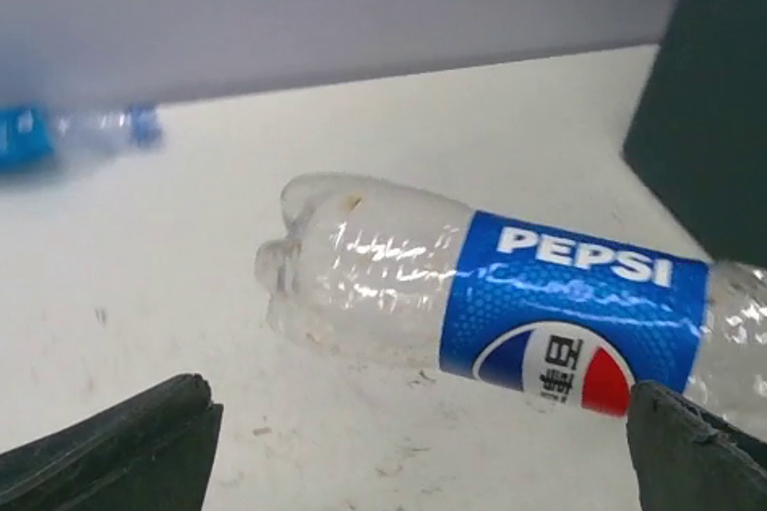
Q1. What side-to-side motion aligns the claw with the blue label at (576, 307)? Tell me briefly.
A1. Something like 44 millimeters to the right.

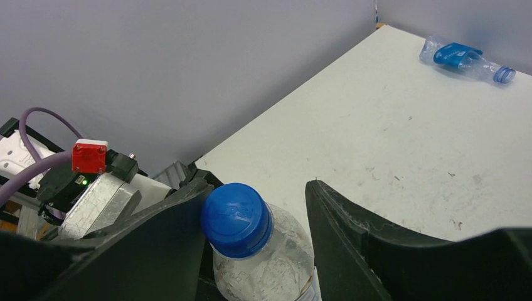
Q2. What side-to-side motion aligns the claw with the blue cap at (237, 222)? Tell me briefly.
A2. Something like 8 millimeters to the left.

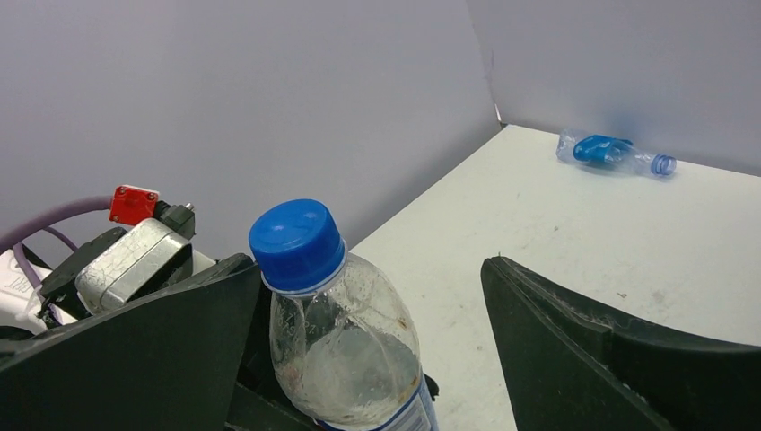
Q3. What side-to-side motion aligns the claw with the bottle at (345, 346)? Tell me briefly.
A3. Something like 9 millimeters to the left.

